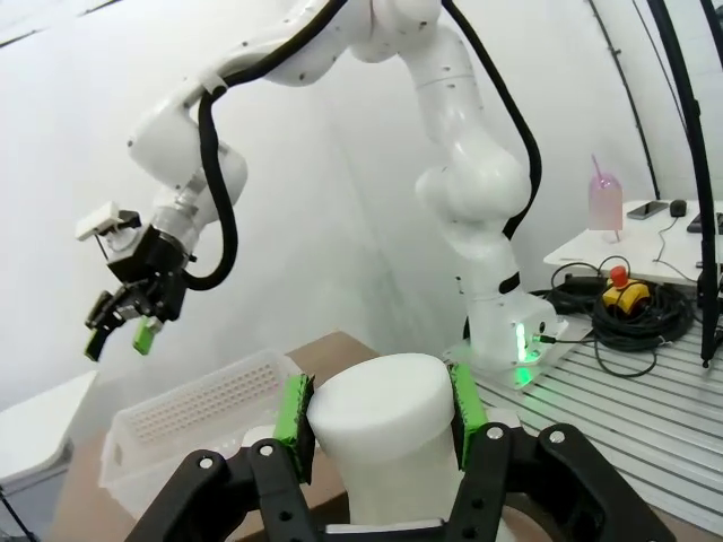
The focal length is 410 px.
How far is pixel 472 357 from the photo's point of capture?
774mm

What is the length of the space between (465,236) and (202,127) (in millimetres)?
462

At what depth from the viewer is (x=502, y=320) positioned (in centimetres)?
70.5

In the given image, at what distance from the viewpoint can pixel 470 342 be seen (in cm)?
83.4

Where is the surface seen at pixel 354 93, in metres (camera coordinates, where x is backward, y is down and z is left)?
(-1.400, -0.672, 0.025)

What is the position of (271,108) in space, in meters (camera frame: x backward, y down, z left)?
(-1.314, -0.579, 0.308)

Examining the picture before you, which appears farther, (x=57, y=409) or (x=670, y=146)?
(x=670, y=146)

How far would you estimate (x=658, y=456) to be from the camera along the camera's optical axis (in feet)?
1.303

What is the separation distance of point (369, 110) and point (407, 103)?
0.518 feet

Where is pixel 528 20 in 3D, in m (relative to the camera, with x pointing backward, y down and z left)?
(-1.656, -1.286, -0.841)

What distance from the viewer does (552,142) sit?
1.744 m

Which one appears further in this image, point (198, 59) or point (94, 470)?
point (198, 59)

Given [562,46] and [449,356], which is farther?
[562,46]

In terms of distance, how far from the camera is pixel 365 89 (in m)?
1.411

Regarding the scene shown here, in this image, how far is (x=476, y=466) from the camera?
0.091 metres

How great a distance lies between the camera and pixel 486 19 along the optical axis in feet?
5.161

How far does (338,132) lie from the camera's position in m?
1.401

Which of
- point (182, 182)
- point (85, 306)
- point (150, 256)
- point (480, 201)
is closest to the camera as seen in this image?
point (150, 256)

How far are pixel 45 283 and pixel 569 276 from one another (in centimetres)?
159.1

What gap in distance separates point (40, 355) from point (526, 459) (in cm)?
154.3

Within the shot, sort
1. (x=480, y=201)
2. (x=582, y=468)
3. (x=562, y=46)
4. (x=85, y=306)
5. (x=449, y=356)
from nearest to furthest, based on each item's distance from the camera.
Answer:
(x=582, y=468)
(x=480, y=201)
(x=449, y=356)
(x=85, y=306)
(x=562, y=46)

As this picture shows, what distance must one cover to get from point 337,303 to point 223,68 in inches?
41.30

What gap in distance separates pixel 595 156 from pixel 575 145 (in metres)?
0.163
